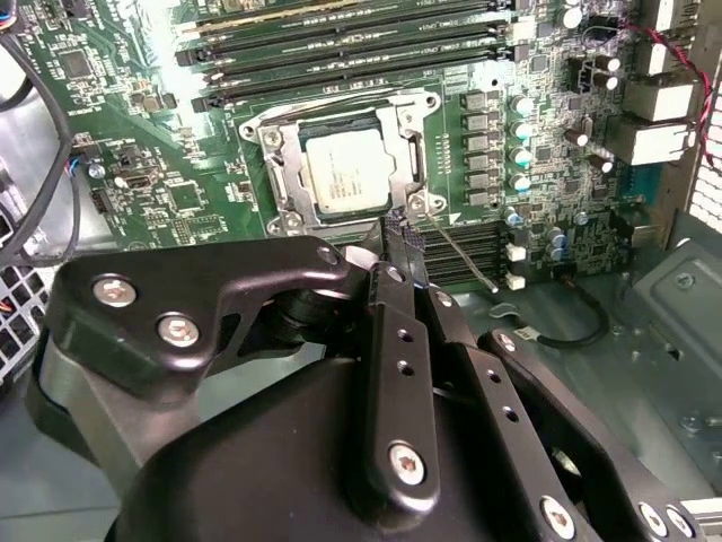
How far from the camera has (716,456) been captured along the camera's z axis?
0.555 feet

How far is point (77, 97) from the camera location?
0.725 feet

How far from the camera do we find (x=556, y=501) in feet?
0.226

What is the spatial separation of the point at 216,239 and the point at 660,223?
24.5 cm

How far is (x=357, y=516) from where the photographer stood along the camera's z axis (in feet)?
0.204

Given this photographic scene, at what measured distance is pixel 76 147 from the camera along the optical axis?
234mm

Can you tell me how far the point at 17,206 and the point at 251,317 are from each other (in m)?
0.251

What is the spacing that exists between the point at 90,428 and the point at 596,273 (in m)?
0.282

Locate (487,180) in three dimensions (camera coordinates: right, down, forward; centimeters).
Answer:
(7.0, -4.8, 24.3)

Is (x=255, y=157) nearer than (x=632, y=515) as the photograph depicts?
No

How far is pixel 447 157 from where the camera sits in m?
0.238

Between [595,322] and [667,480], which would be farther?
[595,322]

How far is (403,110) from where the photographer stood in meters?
0.221

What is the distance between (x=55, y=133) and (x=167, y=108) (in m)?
0.072

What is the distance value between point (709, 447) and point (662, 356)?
0.043 m

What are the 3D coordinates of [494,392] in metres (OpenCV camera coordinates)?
(0.027, 0.025, 0.090)

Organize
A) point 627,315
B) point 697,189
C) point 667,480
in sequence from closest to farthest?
point 667,480, point 697,189, point 627,315

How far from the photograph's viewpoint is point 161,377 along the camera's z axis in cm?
6.7

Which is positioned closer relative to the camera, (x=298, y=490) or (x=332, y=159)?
(x=298, y=490)

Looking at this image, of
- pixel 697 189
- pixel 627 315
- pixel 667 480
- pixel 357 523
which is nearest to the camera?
pixel 357 523

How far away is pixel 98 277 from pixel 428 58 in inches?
7.38

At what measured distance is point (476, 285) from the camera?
27.9 cm

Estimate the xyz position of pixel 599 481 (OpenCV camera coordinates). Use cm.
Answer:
(4.8, 4.3, 8.8)
